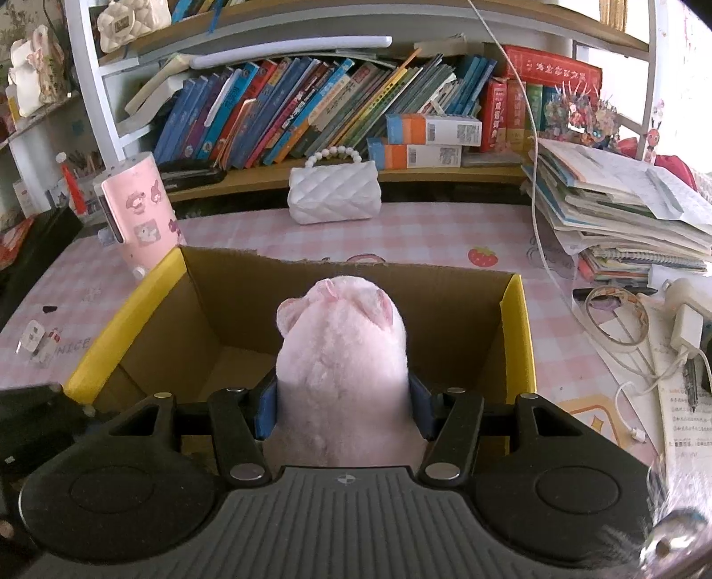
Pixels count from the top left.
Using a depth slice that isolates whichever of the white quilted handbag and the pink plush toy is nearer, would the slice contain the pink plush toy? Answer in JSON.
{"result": "yes"}

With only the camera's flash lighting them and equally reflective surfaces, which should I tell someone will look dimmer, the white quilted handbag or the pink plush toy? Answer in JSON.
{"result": "the white quilted handbag"}

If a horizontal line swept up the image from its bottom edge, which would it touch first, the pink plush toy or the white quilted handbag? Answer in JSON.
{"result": "the pink plush toy"}

